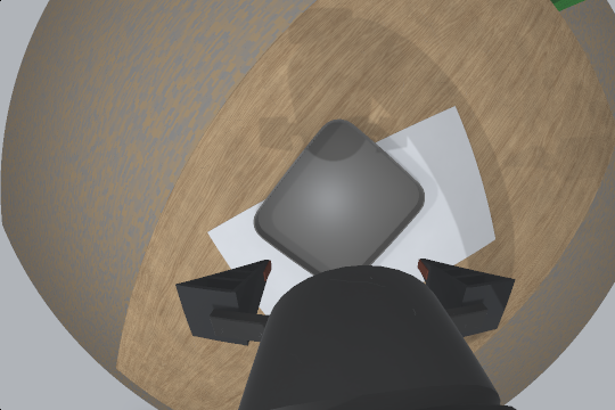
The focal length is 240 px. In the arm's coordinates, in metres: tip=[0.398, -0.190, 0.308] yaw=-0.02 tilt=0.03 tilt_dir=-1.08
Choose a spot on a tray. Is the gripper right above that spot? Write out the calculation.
Tray: pixel (338, 202)
Going straight down, the gripper lands at: (334, 194)
Error right in the image ≈ 0.006 m
Error up in the image ≈ -0.012 m
Image right, in the arm's axes = (cos(yaw), sin(yaw)) = (cos(-0.02), sin(-0.02)) = (1.000, -0.020)
Image up, in the arm's axes = (-sin(yaw), cos(yaw)) = (0.020, 1.000)
Move = error right × image right + error up × image up = 0.006 × (1.000, -0.020) + (-0.012) × (0.020, 1.000) = (0.006, -0.012) m
Target = tip + move = (0.398, -0.190) + (0.006, -0.012) = (0.404, -0.202) m
Distance to move = √(0.006² + (-0.012)²) = 0.013 m
Lined up (within 0.02 m)? 0.013 < 0.02, so yes
